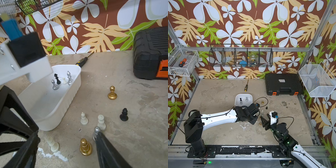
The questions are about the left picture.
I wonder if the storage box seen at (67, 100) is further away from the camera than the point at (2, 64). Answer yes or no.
Yes
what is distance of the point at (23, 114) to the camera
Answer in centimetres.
13.3
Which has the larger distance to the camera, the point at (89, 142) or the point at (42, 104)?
point at (42, 104)
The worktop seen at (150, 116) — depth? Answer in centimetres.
25.1
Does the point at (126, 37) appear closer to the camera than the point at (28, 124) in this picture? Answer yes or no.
No
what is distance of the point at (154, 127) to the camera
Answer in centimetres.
23.1
